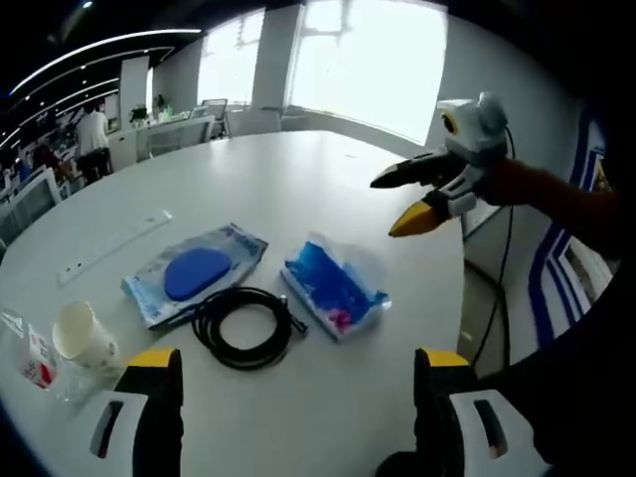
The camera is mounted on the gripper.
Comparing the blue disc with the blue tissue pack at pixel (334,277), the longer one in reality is the blue tissue pack.
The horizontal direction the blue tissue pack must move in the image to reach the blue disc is left.
